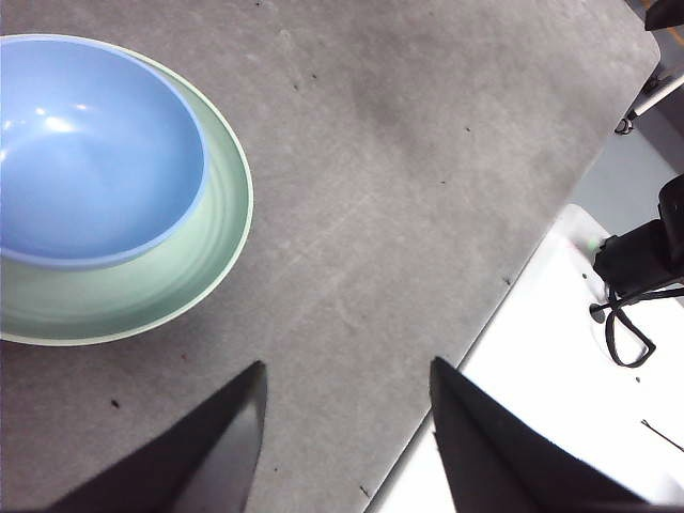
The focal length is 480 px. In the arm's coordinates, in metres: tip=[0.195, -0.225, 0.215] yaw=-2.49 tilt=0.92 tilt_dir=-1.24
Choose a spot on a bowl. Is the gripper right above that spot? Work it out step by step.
Bowl: at (91, 150)
Spot straight below the gripper: (225, 459)
Gap right in the picture ≈ -0.104 m
Gap up in the picture ≈ 0.161 m
Picture right, in the arm's axes = (cos(yaw), sin(yaw)) = (cos(-2.49), sin(-2.49)) = (-0.795, -0.606)
Picture up, in the arm's axes = (-sin(yaw), cos(yaw)) = (0.606, -0.795)
Move = gap right * picture right + gap up * picture up = -0.104 * (-0.795, -0.606) + 0.161 * (0.606, -0.795) = (0.180, -0.065) m
New position = tip + move = (0.195, -0.225) + (0.180, -0.065) = (0.375, -0.290) m
Length of the move = sqrt(0.180^2 + (-0.065)^2) = 0.191 m
Lined up (within 0.02 m)? 0.191 >= 0.02, so no
